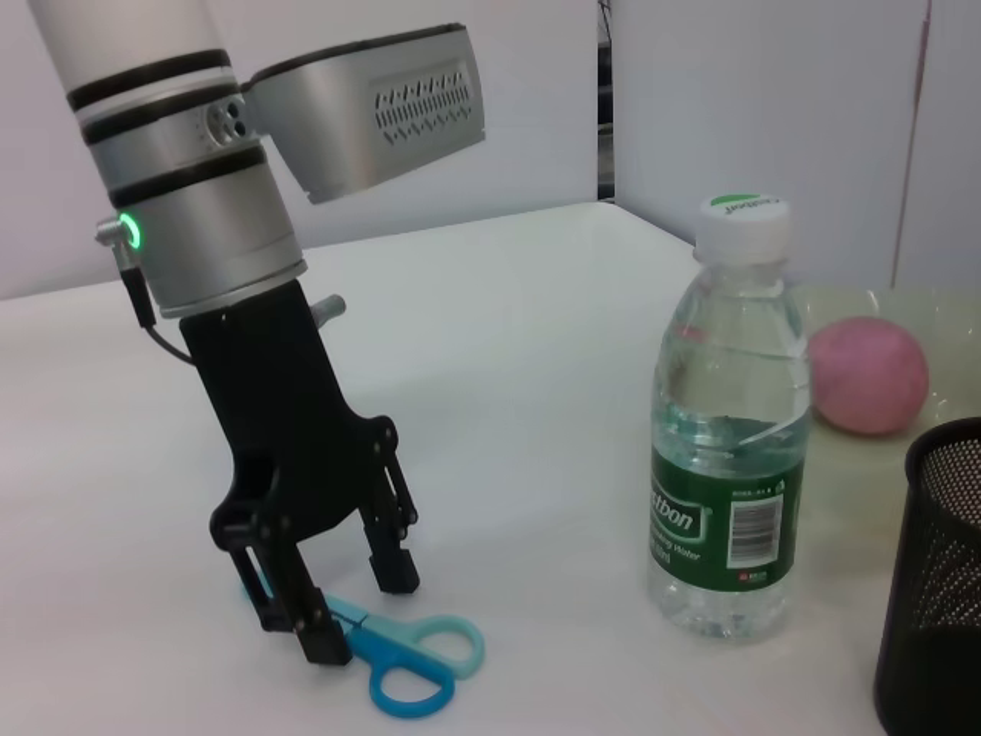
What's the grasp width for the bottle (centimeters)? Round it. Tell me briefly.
Close to 6 centimeters.
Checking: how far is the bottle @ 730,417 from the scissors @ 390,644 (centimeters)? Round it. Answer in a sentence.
My estimate is 17 centimeters.
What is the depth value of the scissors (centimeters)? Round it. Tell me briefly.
Somewhere near 39 centimeters.
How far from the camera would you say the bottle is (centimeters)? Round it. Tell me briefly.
Close to 34 centimeters.
